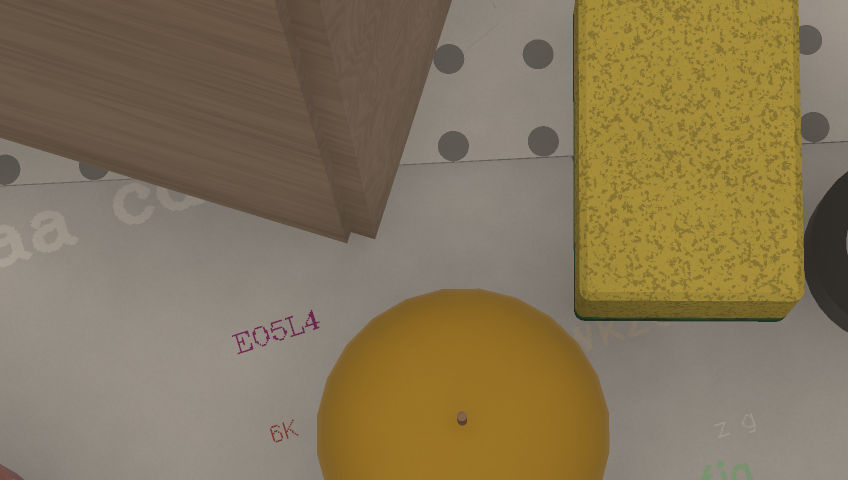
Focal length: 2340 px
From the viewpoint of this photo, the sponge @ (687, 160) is 24.9 in away.
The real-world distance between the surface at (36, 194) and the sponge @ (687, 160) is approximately 7.4 in.
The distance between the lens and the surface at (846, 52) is 26.7 in.
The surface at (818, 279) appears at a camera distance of 25.5 in.
